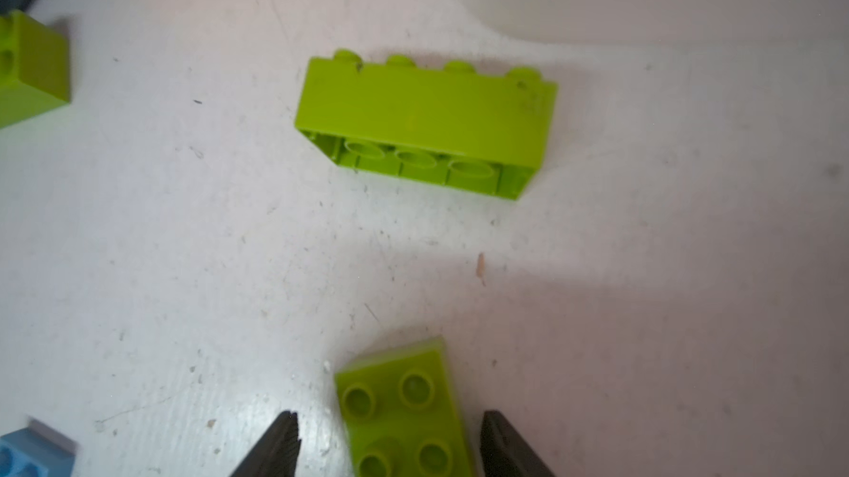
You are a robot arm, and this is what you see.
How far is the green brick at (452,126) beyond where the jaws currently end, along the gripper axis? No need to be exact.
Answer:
2 cm
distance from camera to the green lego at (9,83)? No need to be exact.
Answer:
13 cm
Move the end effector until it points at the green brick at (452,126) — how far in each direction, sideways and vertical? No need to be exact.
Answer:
right: 2 cm, up: 8 cm
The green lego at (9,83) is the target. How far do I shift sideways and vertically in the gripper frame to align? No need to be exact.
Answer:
left: 16 cm, up: 9 cm
